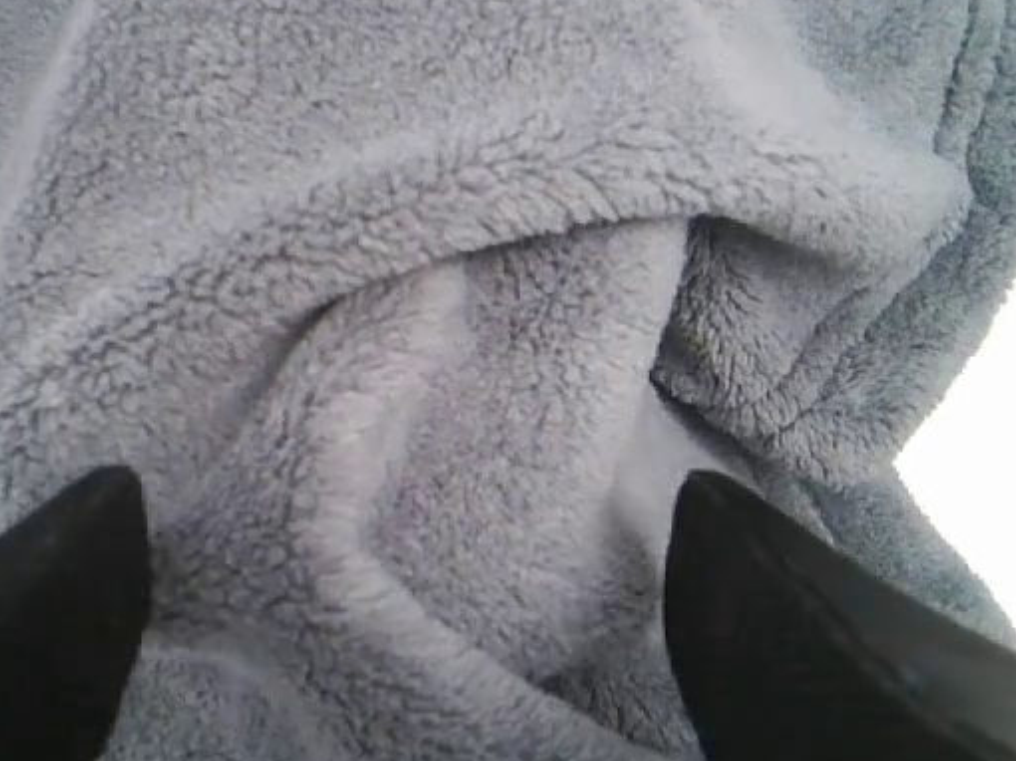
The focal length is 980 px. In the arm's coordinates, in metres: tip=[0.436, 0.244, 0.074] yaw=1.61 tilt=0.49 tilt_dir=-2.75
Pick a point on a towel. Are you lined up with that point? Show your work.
Towel: pixel (417, 218)
Going straight down, the gripper lands at: (407, 591)
Gap right in the picture: about 0.003 m
Gap up in the picture: about 0.045 m
Picture right, in the arm's axes = (cos(yaw), sin(yaw)) = (cos(1.61), sin(1.61)) = (-0.039, 0.999)
Picture up, in the arm's axes = (-sin(yaw), cos(yaw)) = (-0.999, -0.039)
Move = gap right * picture right + gap up * picture up = 0.003 * (-0.039, 0.999) + 0.045 * (-0.999, -0.039) = (-0.045, 0.001) m
New position = tip + move = (0.436, 0.244) + (-0.045, 0.001) = (0.391, 0.245) m
Distance to move = sqrt((-0.045)^2 + 0.001^2) = 0.045 m
Lined up (within 0.02 m)? 0.045 >= 0.02, so no
